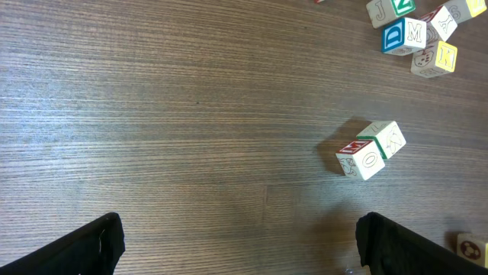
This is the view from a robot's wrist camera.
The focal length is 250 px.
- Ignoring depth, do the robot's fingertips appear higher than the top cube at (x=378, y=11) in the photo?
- no
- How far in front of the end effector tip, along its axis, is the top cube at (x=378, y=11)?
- approx. 235 mm
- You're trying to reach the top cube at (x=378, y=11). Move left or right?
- right
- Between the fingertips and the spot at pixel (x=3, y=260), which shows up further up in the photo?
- the fingertips
